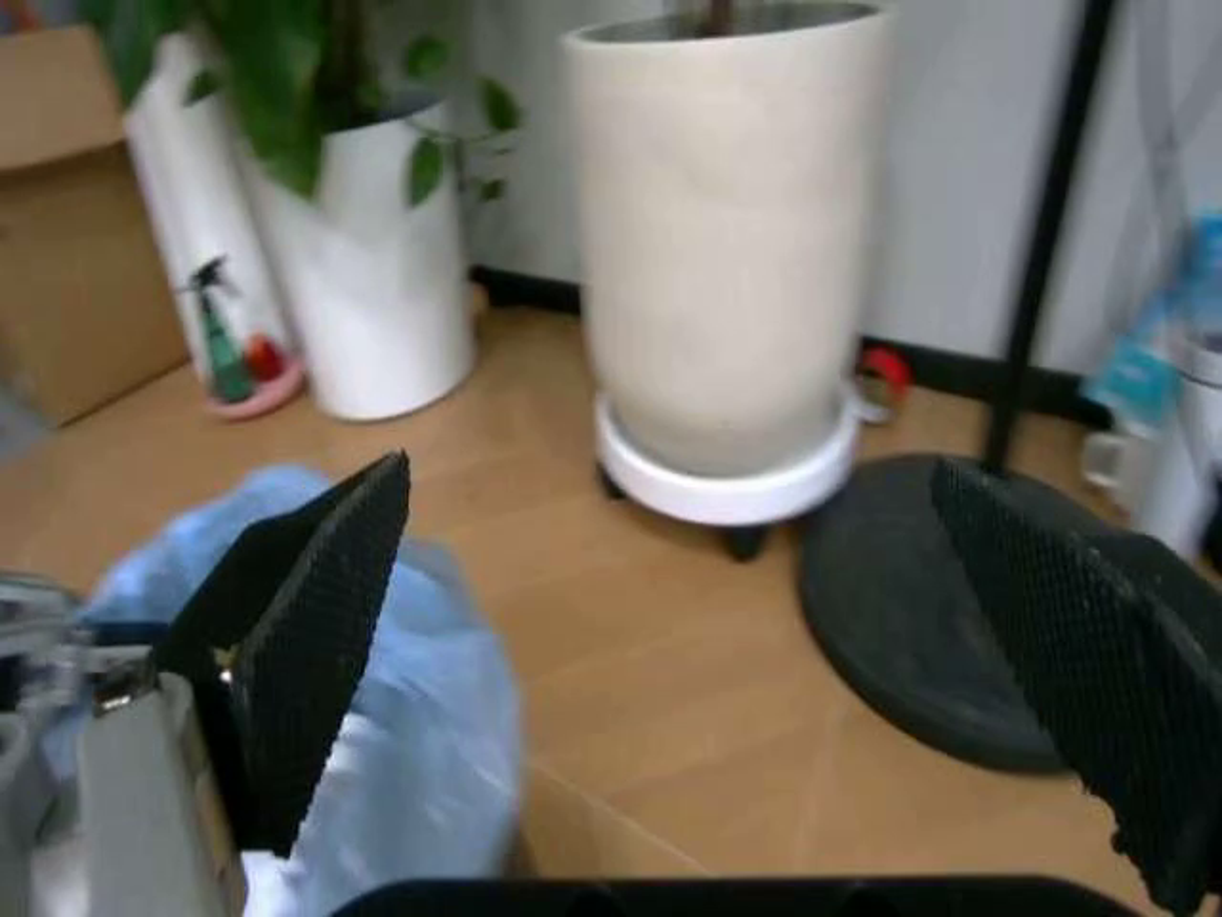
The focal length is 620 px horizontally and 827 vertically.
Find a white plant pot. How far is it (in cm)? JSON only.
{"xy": [728, 151], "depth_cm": 64.9}
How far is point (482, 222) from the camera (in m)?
1.56
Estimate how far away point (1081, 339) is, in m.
0.99
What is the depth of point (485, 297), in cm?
160.6
